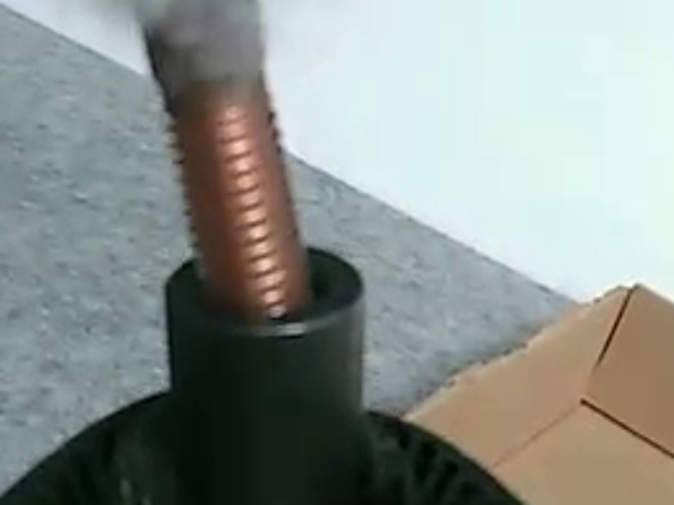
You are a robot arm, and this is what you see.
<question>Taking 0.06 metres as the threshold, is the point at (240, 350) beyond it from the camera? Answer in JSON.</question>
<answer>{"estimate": true}</answer>
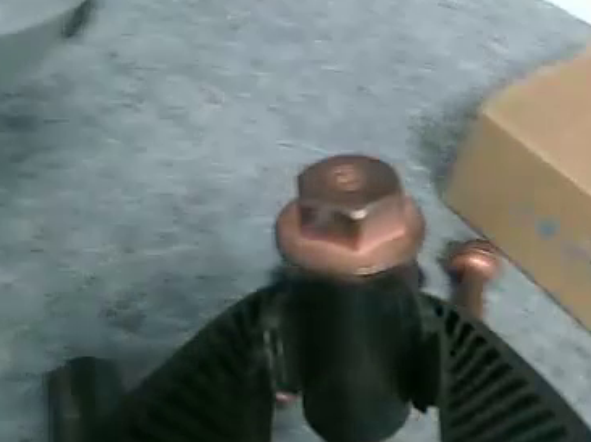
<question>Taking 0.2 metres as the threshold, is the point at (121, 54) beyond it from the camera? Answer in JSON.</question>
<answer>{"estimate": true}</answer>
